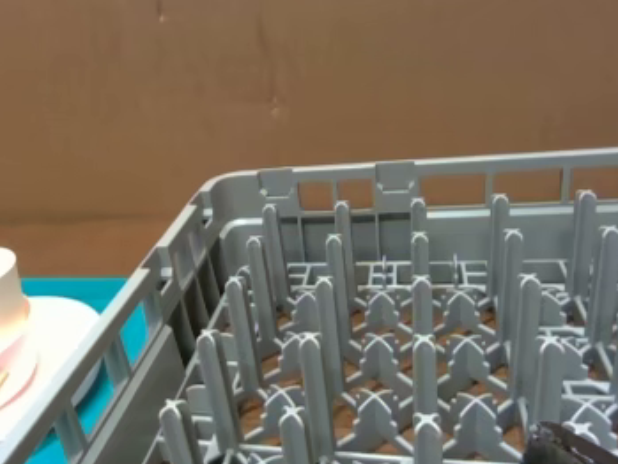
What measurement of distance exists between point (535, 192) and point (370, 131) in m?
0.18

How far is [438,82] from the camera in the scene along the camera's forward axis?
1.832ft

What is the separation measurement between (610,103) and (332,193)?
26.3 centimetres

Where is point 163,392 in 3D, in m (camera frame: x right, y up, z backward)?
(-0.089, -0.098, -0.342)

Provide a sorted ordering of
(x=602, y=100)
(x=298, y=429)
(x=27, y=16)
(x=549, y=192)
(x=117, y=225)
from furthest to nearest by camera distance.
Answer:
1. (x=117, y=225)
2. (x=27, y=16)
3. (x=602, y=100)
4. (x=549, y=192)
5. (x=298, y=429)

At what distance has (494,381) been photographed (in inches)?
13.74

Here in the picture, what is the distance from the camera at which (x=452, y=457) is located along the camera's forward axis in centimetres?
30.9

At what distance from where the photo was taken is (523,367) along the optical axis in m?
0.33

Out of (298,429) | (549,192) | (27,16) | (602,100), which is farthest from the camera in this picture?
(27,16)

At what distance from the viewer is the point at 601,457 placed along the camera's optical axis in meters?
0.08

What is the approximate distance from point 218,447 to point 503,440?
0.15 meters

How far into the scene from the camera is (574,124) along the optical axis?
21.93 inches

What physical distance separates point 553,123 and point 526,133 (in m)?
0.02

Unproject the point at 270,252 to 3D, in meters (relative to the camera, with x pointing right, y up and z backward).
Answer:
(-0.033, -0.017, -0.472)

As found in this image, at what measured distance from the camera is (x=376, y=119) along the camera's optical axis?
1.918ft

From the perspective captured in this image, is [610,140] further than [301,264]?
Yes

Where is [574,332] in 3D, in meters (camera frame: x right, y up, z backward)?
(0.169, -0.065, -0.389)

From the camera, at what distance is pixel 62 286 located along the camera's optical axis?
1.712 feet

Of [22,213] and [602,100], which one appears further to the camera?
[22,213]

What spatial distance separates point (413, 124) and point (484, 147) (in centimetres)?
7.1

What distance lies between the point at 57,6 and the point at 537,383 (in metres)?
0.57

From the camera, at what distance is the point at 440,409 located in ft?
1.07

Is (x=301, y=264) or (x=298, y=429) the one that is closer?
(x=298, y=429)
